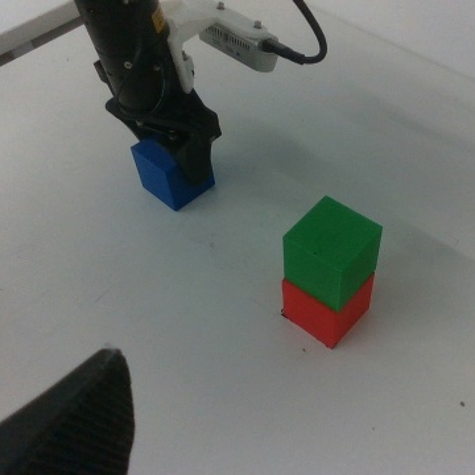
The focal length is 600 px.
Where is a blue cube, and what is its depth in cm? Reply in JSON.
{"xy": [162, 177], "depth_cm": 52.9}
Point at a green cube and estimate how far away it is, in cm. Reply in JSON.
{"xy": [331, 242], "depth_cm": 39.9}
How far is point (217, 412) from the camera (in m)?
0.44
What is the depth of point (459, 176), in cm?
57.9
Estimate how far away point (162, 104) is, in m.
0.48
